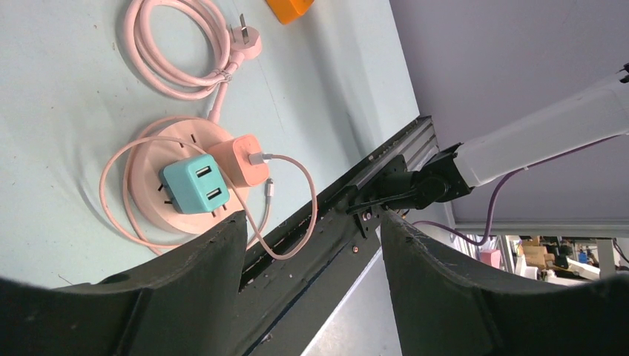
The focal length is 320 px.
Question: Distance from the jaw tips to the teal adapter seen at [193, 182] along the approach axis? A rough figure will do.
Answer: roughly 6 centimeters

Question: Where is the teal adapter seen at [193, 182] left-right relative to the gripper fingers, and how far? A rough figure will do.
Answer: left by 9 centimeters

